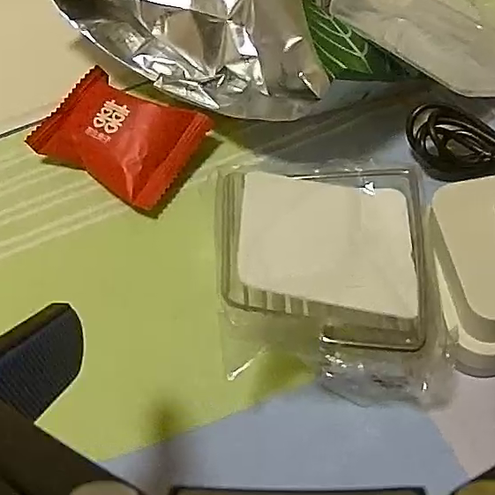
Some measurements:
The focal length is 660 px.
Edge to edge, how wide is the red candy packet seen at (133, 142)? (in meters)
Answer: approximately 0.04 meters
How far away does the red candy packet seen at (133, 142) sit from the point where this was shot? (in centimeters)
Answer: approximately 26 centimeters
